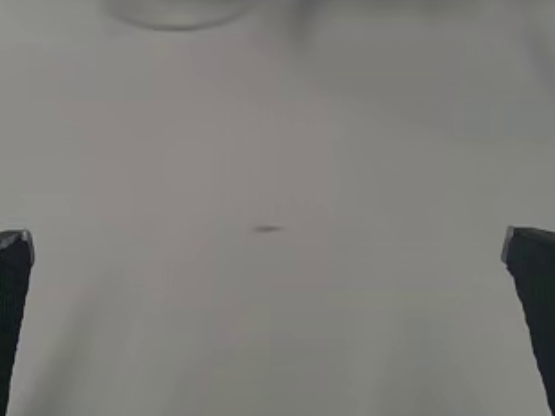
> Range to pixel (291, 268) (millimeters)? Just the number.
193
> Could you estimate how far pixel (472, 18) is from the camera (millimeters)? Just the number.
295
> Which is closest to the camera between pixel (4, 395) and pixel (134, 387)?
pixel (4, 395)
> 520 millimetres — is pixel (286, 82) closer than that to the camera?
Yes.
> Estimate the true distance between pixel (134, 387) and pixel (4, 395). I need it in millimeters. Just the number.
77
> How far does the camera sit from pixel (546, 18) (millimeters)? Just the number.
295
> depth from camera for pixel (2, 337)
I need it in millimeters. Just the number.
88
